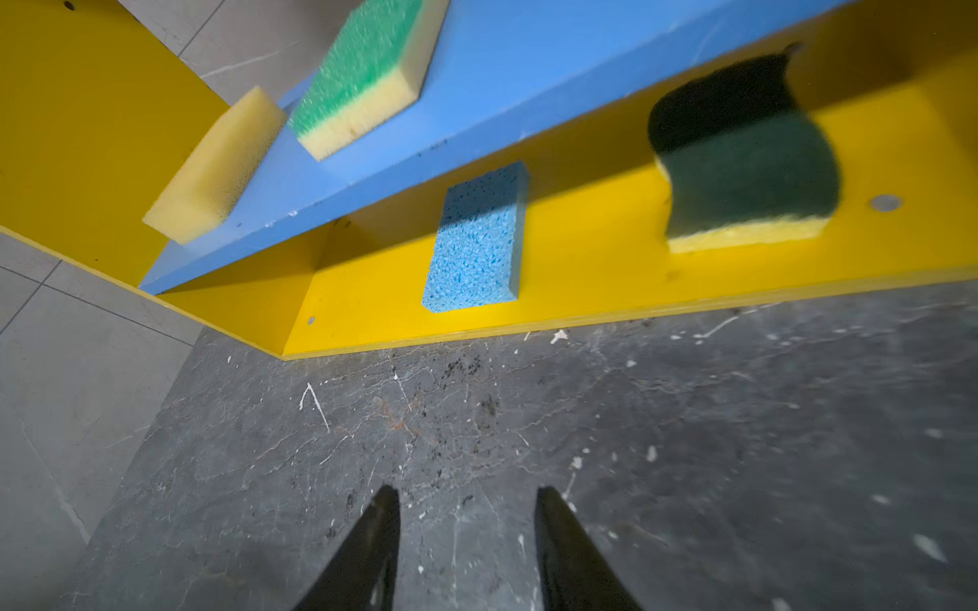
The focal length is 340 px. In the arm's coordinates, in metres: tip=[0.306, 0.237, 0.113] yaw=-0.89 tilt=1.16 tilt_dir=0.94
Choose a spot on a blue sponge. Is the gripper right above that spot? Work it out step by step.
Blue sponge: pixel (473, 272)
Where the gripper would land: (576, 530)
Error right in the picture ≈ -0.037 m
Error up in the picture ≈ 0.152 m
Picture right, in the arm's axes = (cos(yaw), sin(yaw)) = (cos(-0.89), sin(-0.89)) = (0.629, -0.777)
Picture up, in the arm's axes = (-sin(yaw), cos(yaw)) = (0.777, 0.629)
Move = error right × picture right + error up × picture up = -0.037 × (0.629, -0.777) + 0.152 × (0.777, 0.629) = (0.095, 0.124) m
Goal = tip + move = (0.306, 0.237) + (0.095, 0.124) = (0.401, 0.361) m
Distance to move = √(0.095² + 0.124²) = 0.156 m
Lined up (within 0.02 m)? 0.156 ≥ 0.02, so no
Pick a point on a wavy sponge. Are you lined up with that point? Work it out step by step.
Wavy sponge: pixel (191, 209)
Where the gripper would land: (576, 530)
Error right in the picture ≈ -0.173 m
Error up in the picture ≈ 0.167 m
Picture right, in the arm's axes = (cos(yaw), sin(yaw)) = (cos(-0.89), sin(-0.89)) = (0.629, -0.777)
Picture up, in the arm's axes = (-sin(yaw), cos(yaw)) = (0.777, 0.629)
Move = error right × picture right + error up × picture up = -0.173 × (0.629, -0.777) + 0.167 × (0.777, 0.629) = (0.021, 0.239) m
Goal = tip + move = (0.306, 0.237) + (0.021, 0.239) = (0.327, 0.476) m
Distance to move = √(0.021² + 0.239²) = 0.240 m
Lined up (within 0.02 m)? 0.240 ≥ 0.02, so no
